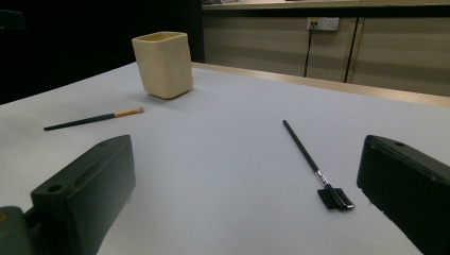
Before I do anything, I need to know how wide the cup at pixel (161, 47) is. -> 9.8 cm
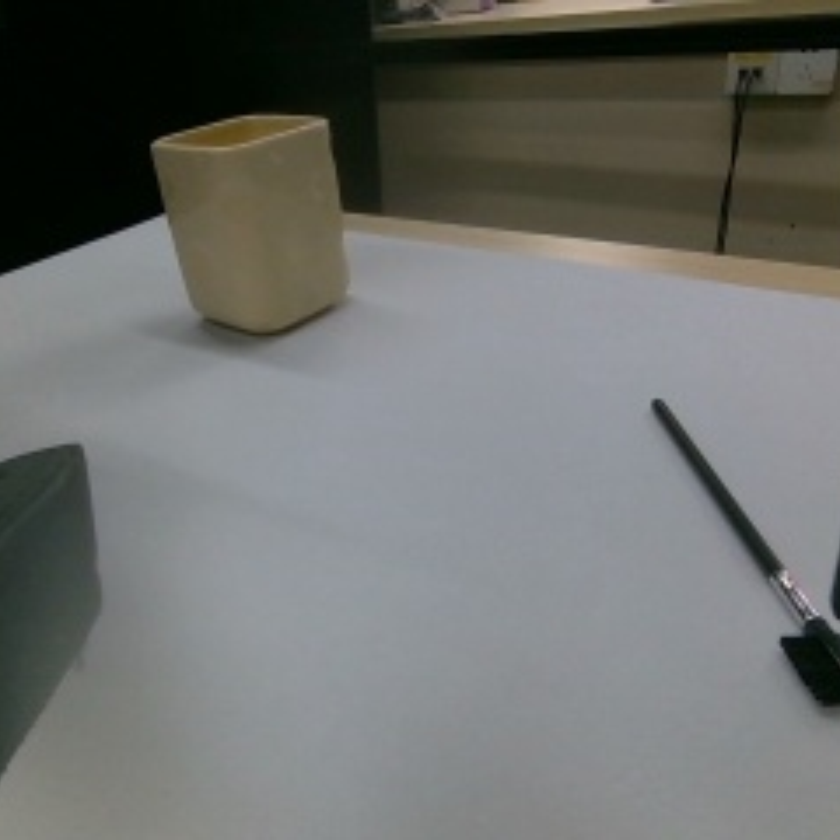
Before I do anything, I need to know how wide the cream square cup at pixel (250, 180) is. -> 9.5 cm
